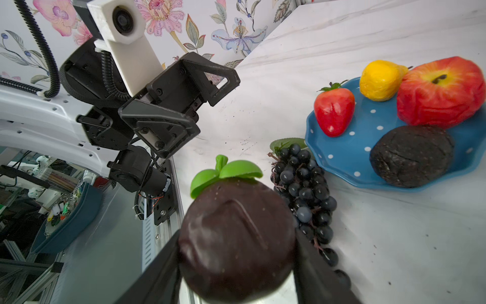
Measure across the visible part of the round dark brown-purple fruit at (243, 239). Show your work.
Actual size ~ 5.3 cm
Edge pixels: (178, 241), (295, 239)
Size in the image = sqrt((295 - 178)**2 + (241 - 239)**2) = 117 px
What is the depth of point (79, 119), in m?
0.245
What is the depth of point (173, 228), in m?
0.389
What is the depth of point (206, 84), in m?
0.213
